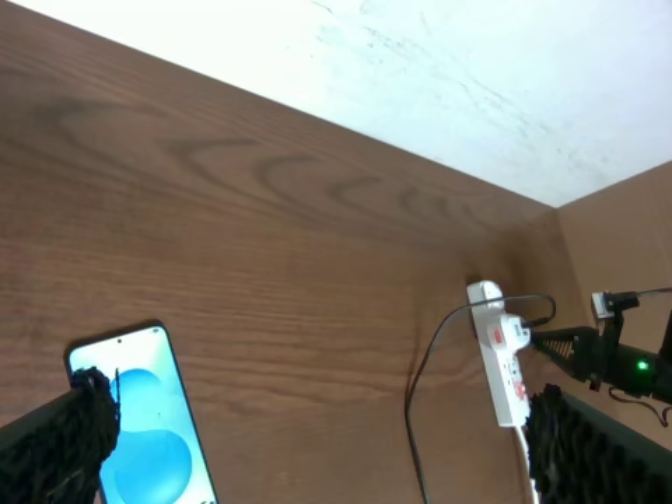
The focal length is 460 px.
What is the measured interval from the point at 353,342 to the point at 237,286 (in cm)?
15.2

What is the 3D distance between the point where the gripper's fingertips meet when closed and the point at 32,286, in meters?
0.310

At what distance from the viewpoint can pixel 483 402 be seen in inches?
24.75

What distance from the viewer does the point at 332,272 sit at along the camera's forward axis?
52.0cm

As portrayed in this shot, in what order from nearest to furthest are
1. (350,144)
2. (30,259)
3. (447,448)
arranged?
(30,259) < (447,448) < (350,144)

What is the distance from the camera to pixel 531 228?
3.027 ft

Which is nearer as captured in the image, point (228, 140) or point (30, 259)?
point (30, 259)

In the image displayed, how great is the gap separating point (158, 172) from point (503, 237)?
627 mm

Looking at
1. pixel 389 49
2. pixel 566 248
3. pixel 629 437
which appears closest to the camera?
pixel 629 437

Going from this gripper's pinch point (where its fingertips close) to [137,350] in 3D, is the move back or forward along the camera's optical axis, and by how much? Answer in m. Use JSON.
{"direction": "forward", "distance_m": 0.249}

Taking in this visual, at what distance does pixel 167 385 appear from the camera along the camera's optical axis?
35.0 centimetres

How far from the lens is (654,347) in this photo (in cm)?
86.3

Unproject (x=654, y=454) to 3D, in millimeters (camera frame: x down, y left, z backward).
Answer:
(31, -48, -69)

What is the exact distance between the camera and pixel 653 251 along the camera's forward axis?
34.62 inches

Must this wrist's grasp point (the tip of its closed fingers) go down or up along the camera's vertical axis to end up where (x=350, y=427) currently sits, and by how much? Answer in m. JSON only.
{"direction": "down", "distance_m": 0.146}

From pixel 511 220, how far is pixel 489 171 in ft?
0.379

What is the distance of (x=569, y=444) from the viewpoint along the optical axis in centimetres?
8.7

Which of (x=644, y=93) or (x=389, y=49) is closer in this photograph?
(x=389, y=49)

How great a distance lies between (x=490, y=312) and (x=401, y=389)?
211 millimetres

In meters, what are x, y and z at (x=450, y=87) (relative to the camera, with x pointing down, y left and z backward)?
(-0.209, -0.144, -0.579)

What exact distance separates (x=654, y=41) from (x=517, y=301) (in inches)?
16.54

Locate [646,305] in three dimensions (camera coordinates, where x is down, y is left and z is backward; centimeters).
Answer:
(10.4, -59.6, -88.1)

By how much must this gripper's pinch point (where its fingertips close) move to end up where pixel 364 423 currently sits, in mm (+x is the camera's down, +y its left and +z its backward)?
(147, -33, -385)

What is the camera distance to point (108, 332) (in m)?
0.342

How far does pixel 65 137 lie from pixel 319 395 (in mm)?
326

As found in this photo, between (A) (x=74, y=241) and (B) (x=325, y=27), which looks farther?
(B) (x=325, y=27)

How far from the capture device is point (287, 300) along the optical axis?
0.465 meters
